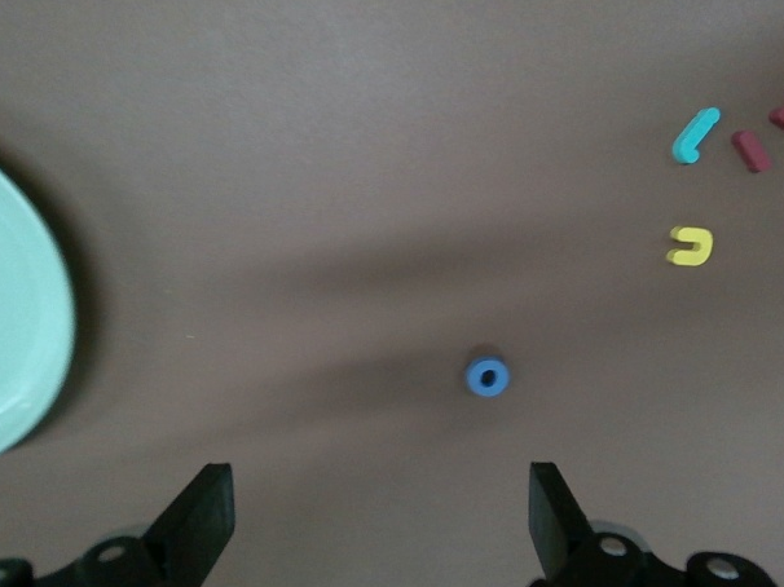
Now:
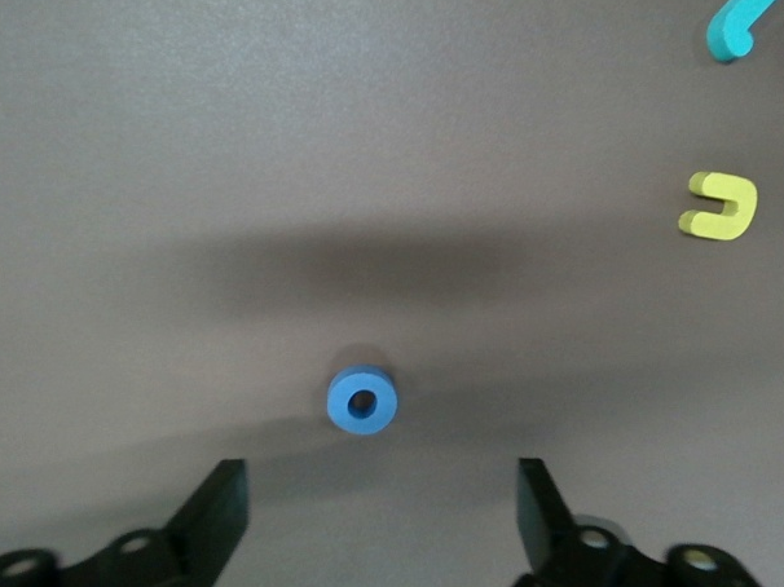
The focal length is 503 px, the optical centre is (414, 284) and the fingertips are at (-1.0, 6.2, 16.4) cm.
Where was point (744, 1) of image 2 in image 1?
[691, 134]
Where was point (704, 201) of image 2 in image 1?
[680, 243]
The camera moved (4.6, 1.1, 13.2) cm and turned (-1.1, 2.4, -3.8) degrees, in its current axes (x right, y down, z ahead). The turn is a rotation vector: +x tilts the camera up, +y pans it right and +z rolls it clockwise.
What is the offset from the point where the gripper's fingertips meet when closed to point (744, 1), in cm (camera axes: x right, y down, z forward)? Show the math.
In image 1: (691, 134)
Lens distortion: small
With the camera's turn undone = (691, 134) rotated by (1.1, -2.4, 3.8) degrees = (675, 145)
Parallax in y = 145 - 1 = 144 px
Pixels from centre = 145 - 284 = -139 px
Depth = (focal length × move down - pixels from centre × move ahead) / parallax = (503 × 1.1 - (-139) × 13.2) / 144 = (553.3 - (-1834.8)) / 144 = 2388.1 / 144 = 16.6 cm
Right of the camera ≈ 11.1 cm
Down from the camera ≈ -9.5 cm
Offset = (right, down, depth) - fingertips = (11.1, -9.5, 16.6) - (-1.0, 6.2, 16.4) = (12.1, -15.7, 0.2) cm
Between the fingers? no
